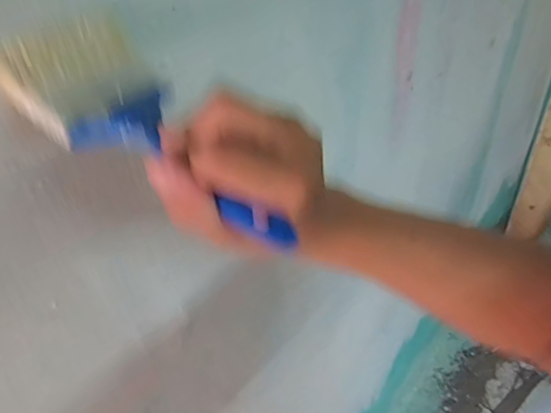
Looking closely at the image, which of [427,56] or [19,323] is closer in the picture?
[19,323]

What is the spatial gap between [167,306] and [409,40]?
1.524ft

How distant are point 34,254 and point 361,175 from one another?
463 millimetres

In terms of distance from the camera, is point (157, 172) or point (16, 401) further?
point (16, 401)

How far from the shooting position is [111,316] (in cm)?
43.3

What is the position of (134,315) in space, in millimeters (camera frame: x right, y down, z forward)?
(-123, 95, 455)

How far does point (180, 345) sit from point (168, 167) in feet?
1.121

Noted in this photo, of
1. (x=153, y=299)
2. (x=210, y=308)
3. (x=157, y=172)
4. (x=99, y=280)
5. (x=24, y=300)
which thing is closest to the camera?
(x=157, y=172)

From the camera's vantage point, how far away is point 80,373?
0.434m

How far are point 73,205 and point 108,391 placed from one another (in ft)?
0.661

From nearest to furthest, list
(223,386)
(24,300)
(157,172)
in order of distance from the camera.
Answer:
(157,172) < (24,300) < (223,386)

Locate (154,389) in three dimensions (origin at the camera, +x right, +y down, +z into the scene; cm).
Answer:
(-11.9, 18.2, 51.8)

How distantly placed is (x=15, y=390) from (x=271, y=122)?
299 millimetres

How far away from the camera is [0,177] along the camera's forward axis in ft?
1.028

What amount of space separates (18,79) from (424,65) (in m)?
0.589

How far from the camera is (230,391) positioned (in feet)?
2.144

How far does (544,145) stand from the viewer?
1.691 m

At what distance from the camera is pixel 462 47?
828mm

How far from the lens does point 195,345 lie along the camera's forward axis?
0.564 metres

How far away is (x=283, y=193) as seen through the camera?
0.830 ft

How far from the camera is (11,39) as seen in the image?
0.278 m

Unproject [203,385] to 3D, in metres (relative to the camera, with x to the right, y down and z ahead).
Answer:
(-0.083, 0.211, 0.611)

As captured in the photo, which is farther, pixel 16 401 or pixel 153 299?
pixel 153 299
